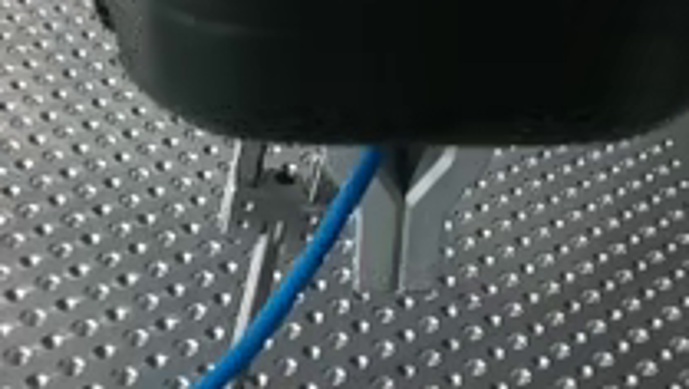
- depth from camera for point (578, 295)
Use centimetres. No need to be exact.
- approx. 47 cm
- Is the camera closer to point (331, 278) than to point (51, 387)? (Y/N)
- N
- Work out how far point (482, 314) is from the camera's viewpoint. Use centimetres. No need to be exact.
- approx. 45 cm
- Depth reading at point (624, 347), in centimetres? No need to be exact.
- approx. 45 cm
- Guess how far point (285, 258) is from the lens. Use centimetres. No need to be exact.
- approx. 45 cm
